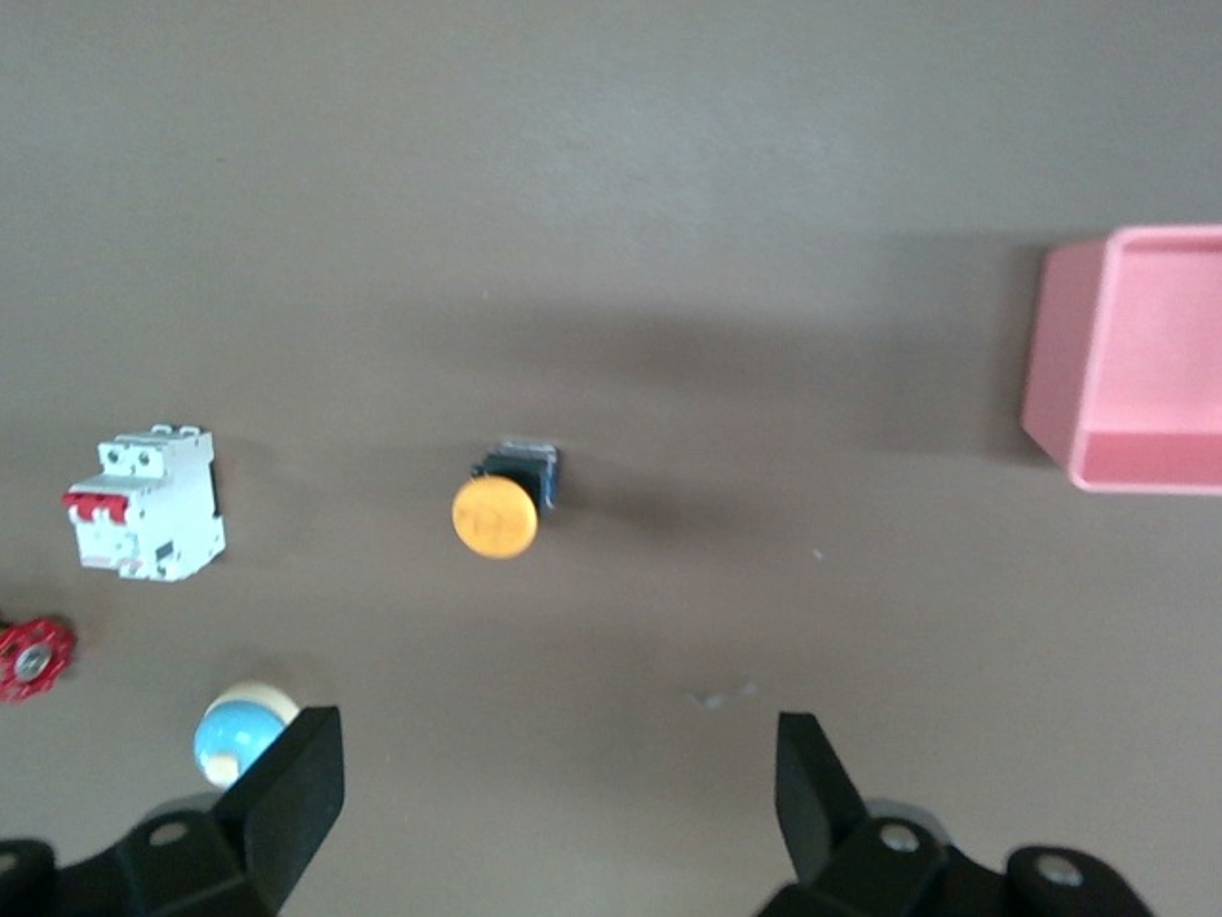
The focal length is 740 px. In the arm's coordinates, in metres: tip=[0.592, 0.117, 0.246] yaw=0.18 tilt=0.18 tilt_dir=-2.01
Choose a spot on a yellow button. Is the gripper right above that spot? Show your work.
Yellow button: at (497, 512)
Spot straight below the gripper: (637, 453)
Offset right in the picture ≈ -0.060 m
Offset up in the picture ≈ -0.009 m
Picture right, in the arm's axes = (cos(yaw), sin(yaw)) = (cos(0.18), sin(0.18)) = (0.984, 0.179)
Picture up, in the arm's axes = (-sin(yaw), cos(yaw)) = (-0.179, 0.984)
Move = offset right × picture right + offset up × picture up = -0.060 × (0.984, 0.179) + (-0.009) × (-0.179, 0.984) = (-0.057, -0.020) m
Target = tip + move = (0.592, 0.117) + (-0.057, -0.020) = (0.535, 0.097) m
Distance to move = √((-0.057)² + (-0.020)²) = 0.060 m
Lined up (within 0.02 m)? 0.060 ≥ 0.02, so no
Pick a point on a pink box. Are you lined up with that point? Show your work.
Pink box: at (1137, 362)
Spot straight below the gripper: (637, 453)
Offset right in the picture ≈ 0.251 m
Offset up in the picture ≈ 0.050 m
Picture right, in the arm's axes = (cos(yaw), sin(yaw)) = (cos(0.18), sin(0.18)) = (0.984, 0.179)
Picture up, in the arm's axes = (-sin(yaw), cos(yaw)) = (-0.179, 0.984)
Move = offset right × picture right + offset up × picture up = 0.251 × (0.984, 0.179) + 0.050 × (-0.179, 0.984) = (0.238, 0.094) m
Target = tip + move = (0.592, 0.117) + (0.238, 0.094) = (0.830, 0.211) m
Distance to move = √(0.238² + 0.094²) = 0.256 m
Lined up (within 0.02 m)? 0.256 ≥ 0.02, so no
